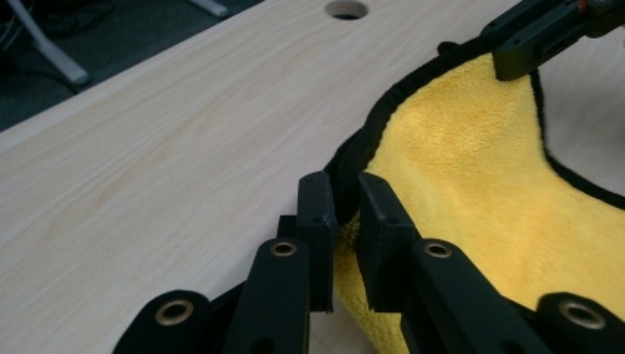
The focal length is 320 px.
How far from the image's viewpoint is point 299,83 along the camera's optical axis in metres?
0.283

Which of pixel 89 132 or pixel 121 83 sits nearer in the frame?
pixel 89 132

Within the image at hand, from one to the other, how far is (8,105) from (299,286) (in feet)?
5.879

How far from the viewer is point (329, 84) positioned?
283mm

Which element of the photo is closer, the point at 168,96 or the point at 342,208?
the point at 342,208

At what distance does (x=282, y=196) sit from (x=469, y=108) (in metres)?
0.126

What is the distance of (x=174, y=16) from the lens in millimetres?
1722

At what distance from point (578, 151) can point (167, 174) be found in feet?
0.992

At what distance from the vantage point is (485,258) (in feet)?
0.579

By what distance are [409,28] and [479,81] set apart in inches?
7.55

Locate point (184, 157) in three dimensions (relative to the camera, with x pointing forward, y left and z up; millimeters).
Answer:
(233, 93, 15)

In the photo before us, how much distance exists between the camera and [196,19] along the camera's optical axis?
1710 mm

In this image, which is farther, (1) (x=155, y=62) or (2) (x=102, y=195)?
(1) (x=155, y=62)

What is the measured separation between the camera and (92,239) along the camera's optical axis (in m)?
0.193

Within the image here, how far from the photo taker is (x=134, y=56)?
4.946 ft

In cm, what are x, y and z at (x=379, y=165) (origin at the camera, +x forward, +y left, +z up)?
(14.2, -3.0, 0.5)

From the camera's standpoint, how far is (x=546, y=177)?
21.1 centimetres

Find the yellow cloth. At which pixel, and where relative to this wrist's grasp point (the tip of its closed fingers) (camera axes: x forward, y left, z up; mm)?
[472, 170], offset (81, -88, 12)
